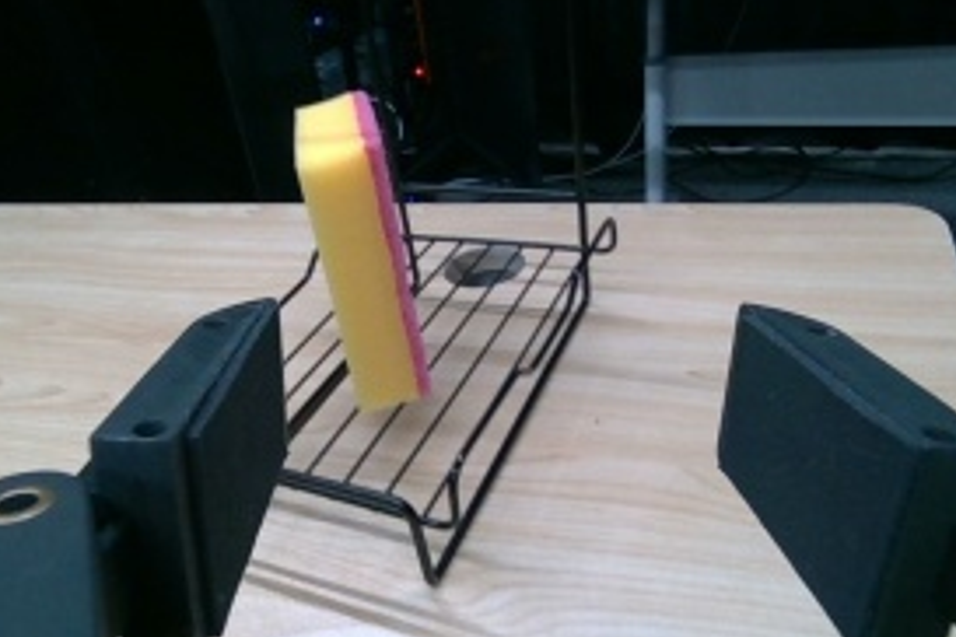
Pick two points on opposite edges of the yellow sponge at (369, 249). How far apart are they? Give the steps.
Real size ≈ 3.0 cm
Edges: (323, 260), (405, 242)
Size in the image = √((405 - 323)² + (260 - 242)²) = 84 px
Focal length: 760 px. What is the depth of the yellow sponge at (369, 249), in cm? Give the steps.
Distance from the camera = focal length × real size / size in the image = 760 × 3.0 / 84 = 27.1 cm
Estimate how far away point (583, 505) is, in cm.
29.6
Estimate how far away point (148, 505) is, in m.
0.07
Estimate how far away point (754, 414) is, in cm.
9.3
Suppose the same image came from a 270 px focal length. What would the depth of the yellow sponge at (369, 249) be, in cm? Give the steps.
Distance from the camera = focal length × real size / size in the image = 270 × 3.0 / 84 = 9.6 cm
